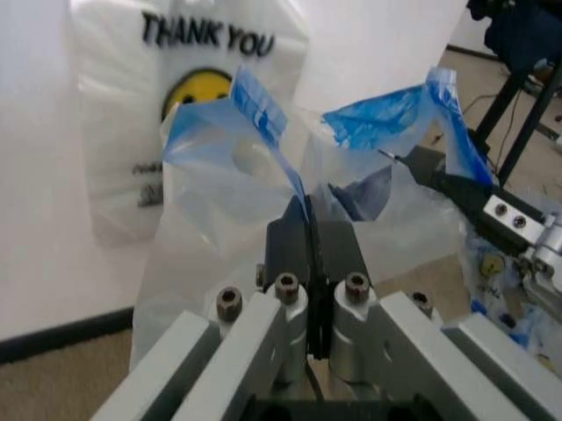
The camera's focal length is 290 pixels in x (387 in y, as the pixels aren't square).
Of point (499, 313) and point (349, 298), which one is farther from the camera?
point (499, 313)
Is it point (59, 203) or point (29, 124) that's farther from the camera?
point (59, 203)
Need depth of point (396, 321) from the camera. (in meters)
roughly 0.070 metres
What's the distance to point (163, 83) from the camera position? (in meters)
roughly 0.363 metres
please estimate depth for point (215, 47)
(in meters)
roughly 0.383 metres
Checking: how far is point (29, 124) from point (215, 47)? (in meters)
roughly 0.239 metres
